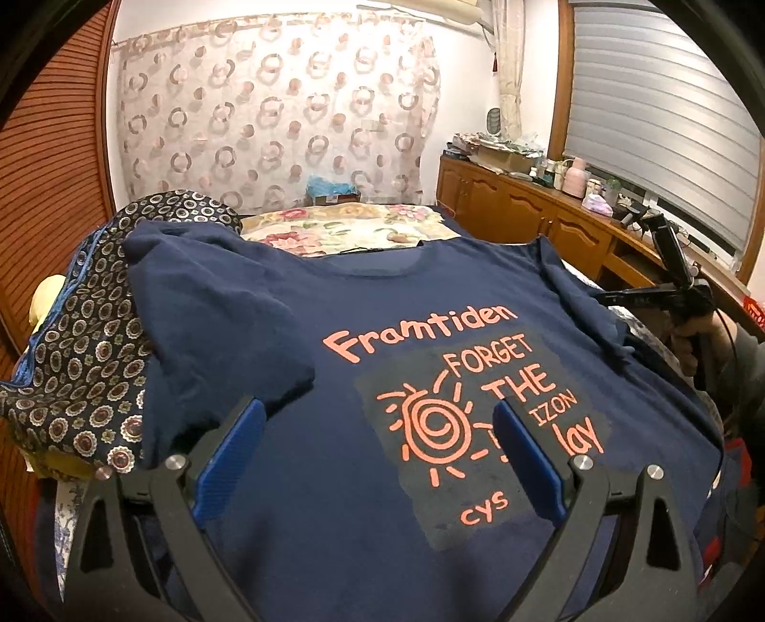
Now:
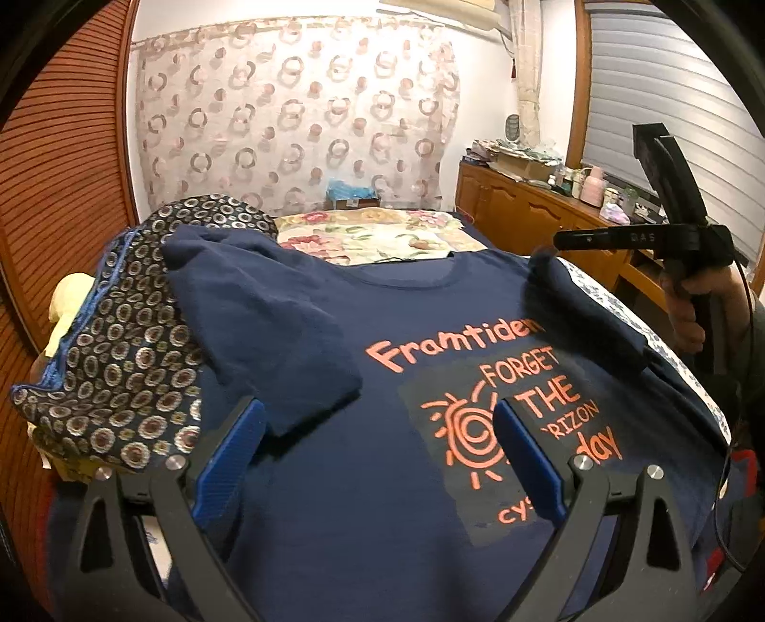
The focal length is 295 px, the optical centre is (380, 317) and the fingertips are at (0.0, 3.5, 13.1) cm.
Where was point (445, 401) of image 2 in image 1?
[403, 391]
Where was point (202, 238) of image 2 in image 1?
[163, 232]
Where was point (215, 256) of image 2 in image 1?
[171, 249]
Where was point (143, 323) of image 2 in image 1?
[104, 318]
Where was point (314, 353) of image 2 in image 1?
[267, 344]
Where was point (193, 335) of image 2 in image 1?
[144, 327]
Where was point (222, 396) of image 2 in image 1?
[165, 386]
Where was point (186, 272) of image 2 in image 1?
[142, 266]
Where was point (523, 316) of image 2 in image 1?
[494, 304]
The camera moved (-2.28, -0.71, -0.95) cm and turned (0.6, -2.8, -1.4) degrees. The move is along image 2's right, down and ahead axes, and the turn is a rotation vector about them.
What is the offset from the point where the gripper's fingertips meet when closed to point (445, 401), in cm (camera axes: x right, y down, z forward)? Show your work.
In image 1: (403, 391)
Lens distortion: too large to triangulate
Estimated depth ≈ 20.6 cm
Right of the camera ≈ 4.8 cm
Down from the camera ≈ 6.1 cm
From the fingertips = (right, down, depth) − fingertips = (4.8, 6.1, 20.6) − (0.0, 3.5, 13.1) = (4.8, 2.6, 7.5) cm
If I closed now, would that point be between the fingertips? no
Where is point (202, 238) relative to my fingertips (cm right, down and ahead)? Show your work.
In image 1: (163, 232)
Lens distortion: too large to triangulate
Estimated depth ≈ 22.6 cm
Right of the camera ≈ -16.1 cm
Down from the camera ≈ -7.2 cm
From the fingertips = (right, down, depth) − fingertips = (-16.1, -7.2, 22.6) − (0.0, 3.5, 13.1) = (-16.1, -10.7, 9.5) cm
If I closed now, would that point be between the fingertips? no
